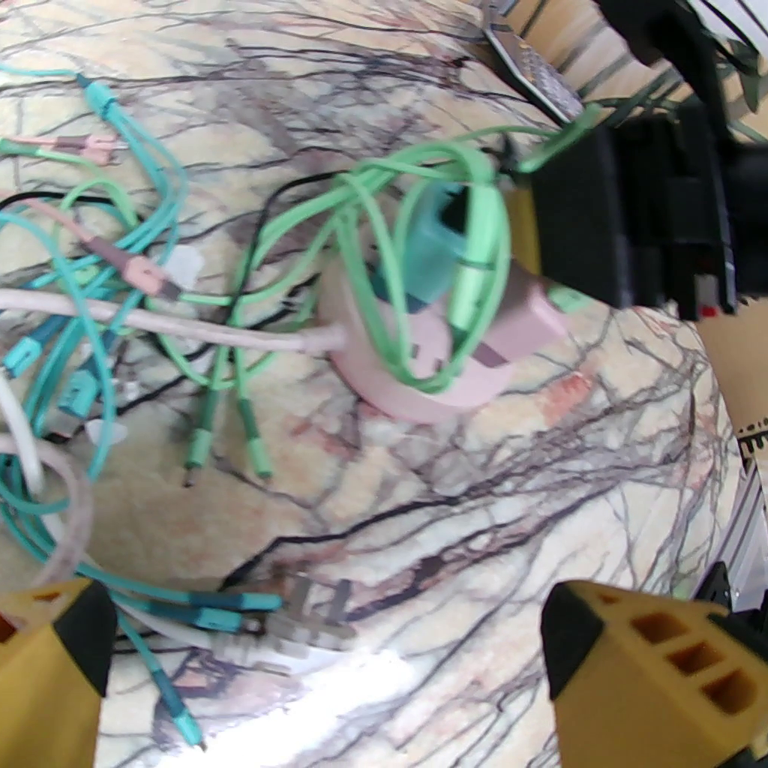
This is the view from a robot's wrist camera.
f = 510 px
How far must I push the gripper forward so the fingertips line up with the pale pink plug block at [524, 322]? The pale pink plug block at [524, 322]: 10.5 cm.
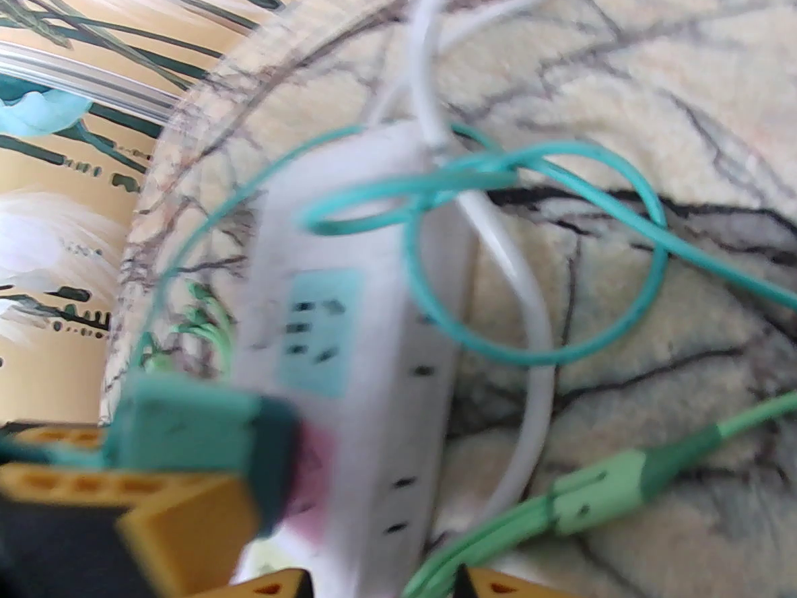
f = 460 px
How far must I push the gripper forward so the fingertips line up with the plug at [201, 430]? The plug at [201, 430]: 1.8 cm.
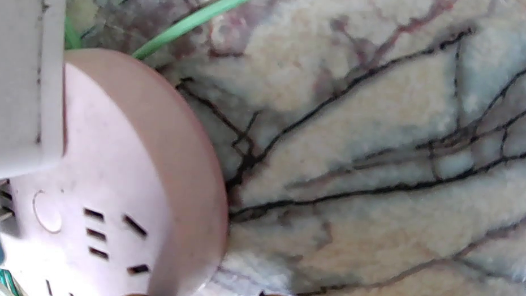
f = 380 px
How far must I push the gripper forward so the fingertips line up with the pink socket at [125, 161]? The pink socket at [125, 161]: 1.2 cm.
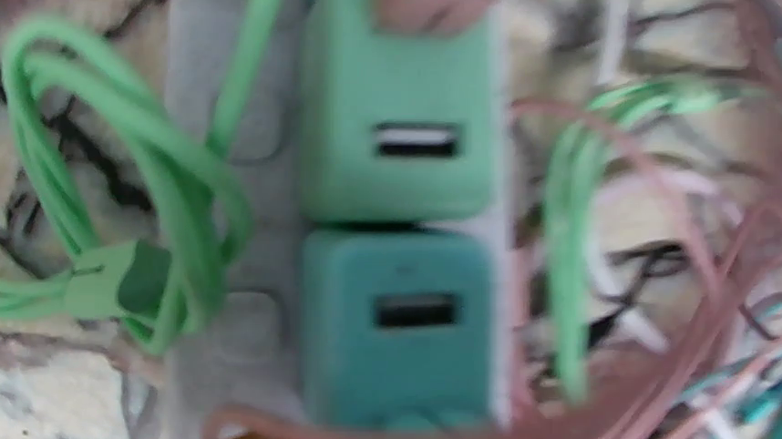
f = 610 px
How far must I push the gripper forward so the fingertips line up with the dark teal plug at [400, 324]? The dark teal plug at [400, 324]: 0.6 cm.
